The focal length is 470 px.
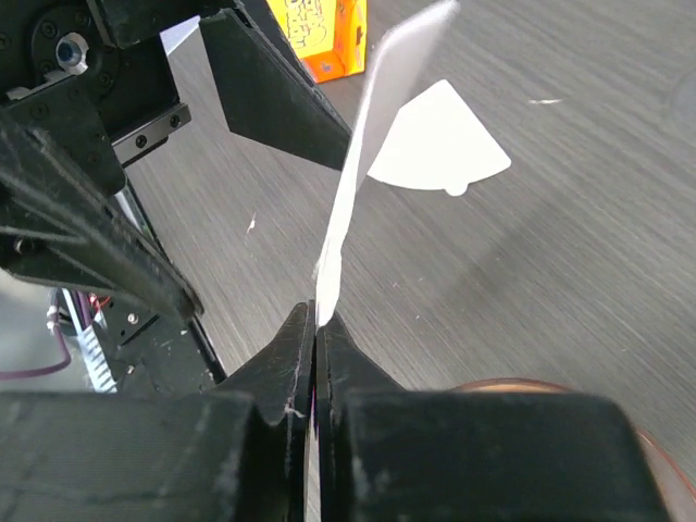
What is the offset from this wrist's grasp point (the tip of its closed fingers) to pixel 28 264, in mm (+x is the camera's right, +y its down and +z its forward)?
(-105, -16, 14)

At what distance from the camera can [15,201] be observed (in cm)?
15.2

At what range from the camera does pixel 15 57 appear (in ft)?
0.520

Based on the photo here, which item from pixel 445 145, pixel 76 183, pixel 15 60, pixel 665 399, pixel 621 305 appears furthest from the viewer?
pixel 445 145

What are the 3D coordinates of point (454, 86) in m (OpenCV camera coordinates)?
(0.099, -0.165, 0.448)

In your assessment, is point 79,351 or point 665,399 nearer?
point 665,399

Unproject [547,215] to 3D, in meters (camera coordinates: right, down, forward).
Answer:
(0.157, -0.036, 0.378)

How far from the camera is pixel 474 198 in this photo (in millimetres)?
404

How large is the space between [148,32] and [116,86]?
28 mm

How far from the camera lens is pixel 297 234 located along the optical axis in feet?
1.500

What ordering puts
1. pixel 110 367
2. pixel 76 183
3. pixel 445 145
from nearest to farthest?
pixel 76 183, pixel 445 145, pixel 110 367

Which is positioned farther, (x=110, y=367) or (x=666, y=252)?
(x=110, y=367)

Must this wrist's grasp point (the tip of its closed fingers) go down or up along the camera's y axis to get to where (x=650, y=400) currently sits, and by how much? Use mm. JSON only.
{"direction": "down", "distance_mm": 74}

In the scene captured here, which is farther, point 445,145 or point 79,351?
point 79,351

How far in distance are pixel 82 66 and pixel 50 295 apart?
18.73 inches

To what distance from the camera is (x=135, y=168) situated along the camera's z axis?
1.892 ft

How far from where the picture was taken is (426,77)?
46.3 centimetres

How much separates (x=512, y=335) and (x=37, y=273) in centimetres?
31.0

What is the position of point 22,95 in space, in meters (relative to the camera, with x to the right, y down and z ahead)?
(-0.115, -0.059, 0.159)

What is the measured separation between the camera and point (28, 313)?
0.561 m

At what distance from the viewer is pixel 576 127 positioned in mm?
393

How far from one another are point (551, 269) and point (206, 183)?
0.367m

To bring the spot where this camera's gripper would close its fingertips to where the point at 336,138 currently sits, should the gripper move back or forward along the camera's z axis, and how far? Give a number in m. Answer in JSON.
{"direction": "forward", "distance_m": 0.040}

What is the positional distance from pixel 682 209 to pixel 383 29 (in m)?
0.331

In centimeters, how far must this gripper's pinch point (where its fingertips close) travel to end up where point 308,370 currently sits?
5.6

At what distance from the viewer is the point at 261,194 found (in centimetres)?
49.0
